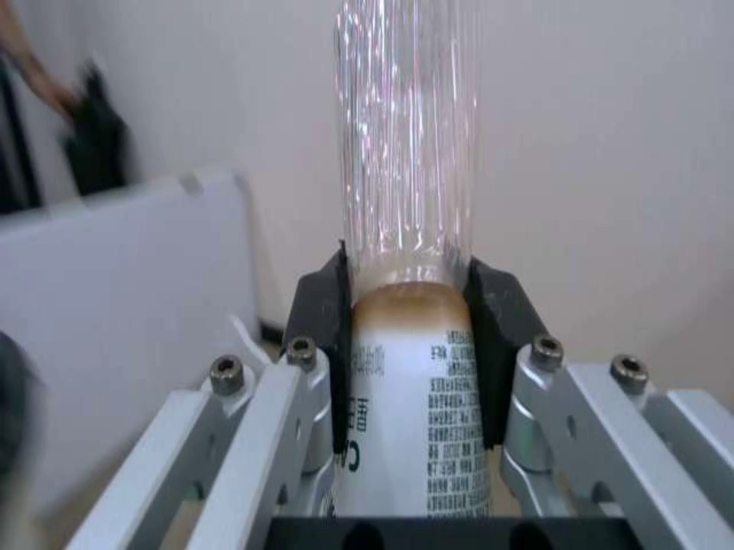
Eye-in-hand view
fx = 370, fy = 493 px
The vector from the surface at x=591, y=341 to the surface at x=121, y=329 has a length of 96 centimetres.
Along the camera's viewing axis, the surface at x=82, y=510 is 69 centimetres out.
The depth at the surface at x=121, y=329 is 78 centimetres.
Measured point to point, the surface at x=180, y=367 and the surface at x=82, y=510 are 29 centimetres apart.
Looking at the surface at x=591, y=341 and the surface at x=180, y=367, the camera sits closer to the surface at x=591, y=341.
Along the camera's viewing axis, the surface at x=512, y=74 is 67 centimetres out.
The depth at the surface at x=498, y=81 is 68 centimetres.
